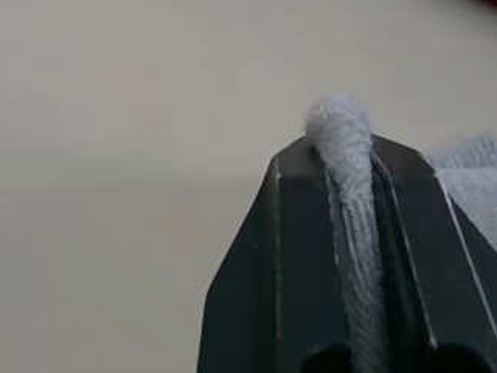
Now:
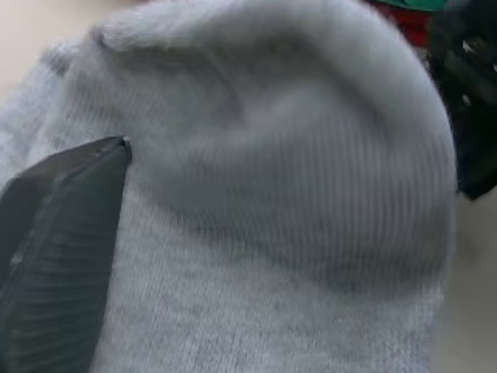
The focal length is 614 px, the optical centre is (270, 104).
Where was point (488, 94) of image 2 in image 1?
moved
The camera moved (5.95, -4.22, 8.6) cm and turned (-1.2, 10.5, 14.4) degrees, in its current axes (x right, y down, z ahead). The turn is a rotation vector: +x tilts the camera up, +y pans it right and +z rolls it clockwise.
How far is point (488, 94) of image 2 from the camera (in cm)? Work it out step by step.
Same point in image 1: it moved, so can't triangulate
Depth by eye ~ 16.4 cm
